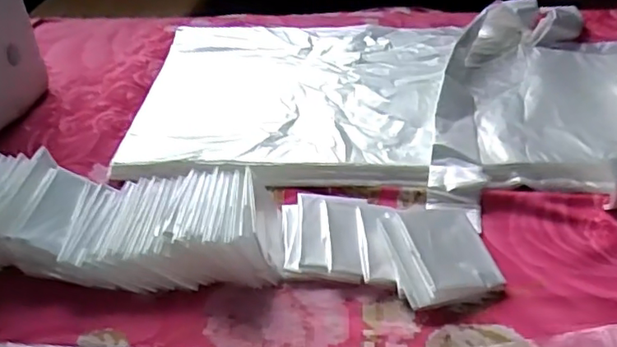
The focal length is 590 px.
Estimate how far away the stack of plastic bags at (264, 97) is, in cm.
66.5
